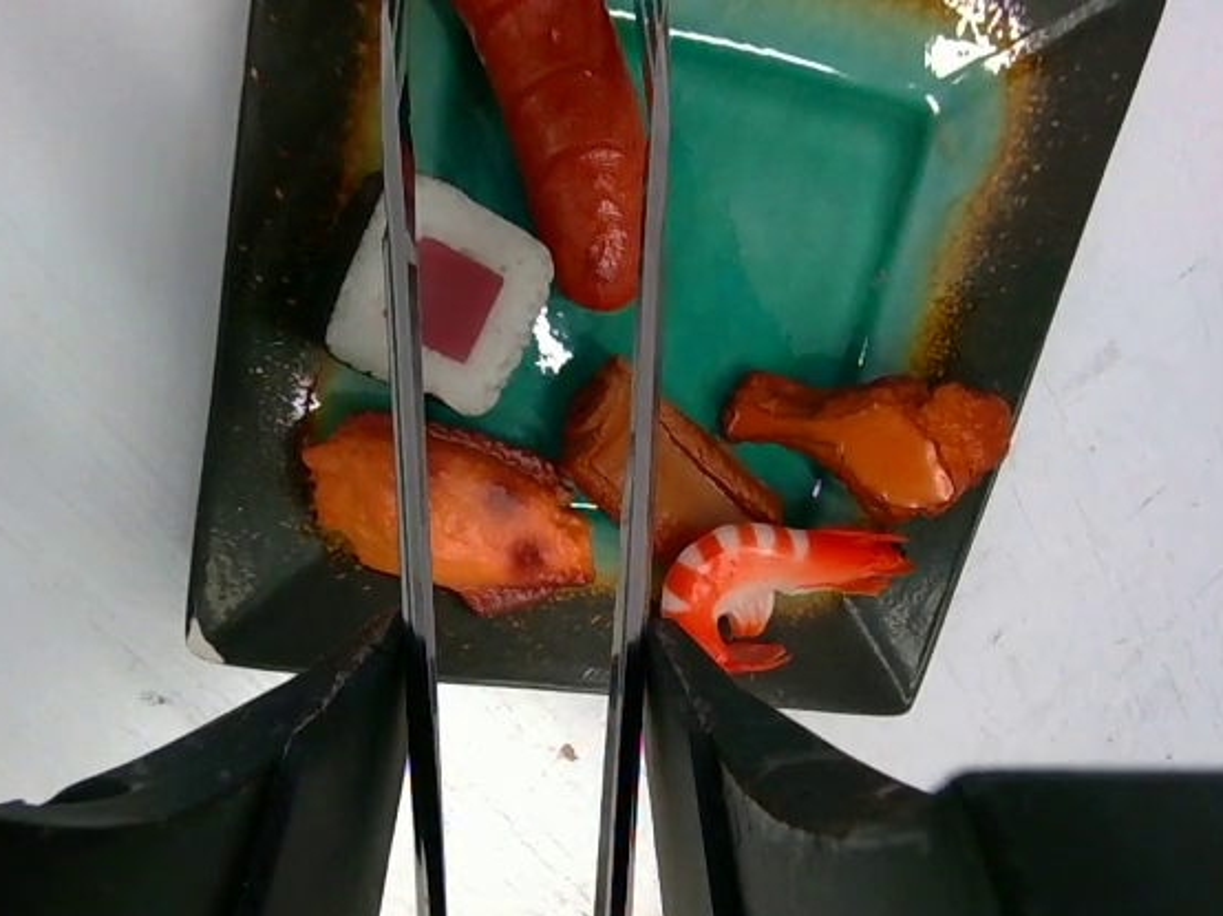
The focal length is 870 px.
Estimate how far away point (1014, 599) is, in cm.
29.4
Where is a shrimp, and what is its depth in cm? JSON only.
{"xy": [729, 574], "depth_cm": 22.1}
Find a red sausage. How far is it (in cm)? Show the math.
Location: (552, 56)
Endpoints: (519, 161), (641, 116)
Size in pixels = sqrt((641 - 519)^2 + (161 - 116)^2) = 130 px
Real size: about 2.8 cm
Depth = focal length * real size / size in pixels = 870 * 2.8 / 130 = 18.7 cm
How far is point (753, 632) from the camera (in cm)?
23.7
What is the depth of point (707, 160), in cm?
21.0
